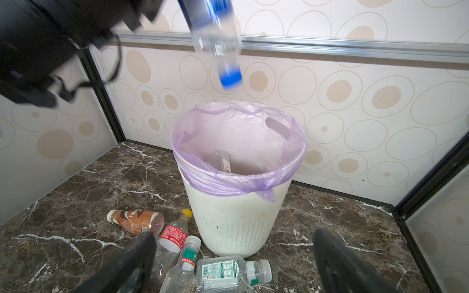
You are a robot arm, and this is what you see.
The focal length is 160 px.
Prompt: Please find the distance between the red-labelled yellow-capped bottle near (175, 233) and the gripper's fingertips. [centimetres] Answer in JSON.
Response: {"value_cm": 37.2}

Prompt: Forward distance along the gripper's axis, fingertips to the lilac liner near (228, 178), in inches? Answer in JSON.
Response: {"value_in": 4.6}

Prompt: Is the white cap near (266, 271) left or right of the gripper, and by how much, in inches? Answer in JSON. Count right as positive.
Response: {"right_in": 2.8}

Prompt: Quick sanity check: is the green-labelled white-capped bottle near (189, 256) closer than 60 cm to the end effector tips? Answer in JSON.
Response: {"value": true}

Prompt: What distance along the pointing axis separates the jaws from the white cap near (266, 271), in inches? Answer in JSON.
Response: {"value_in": 5.5}

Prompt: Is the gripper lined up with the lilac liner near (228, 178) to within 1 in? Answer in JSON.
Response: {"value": false}

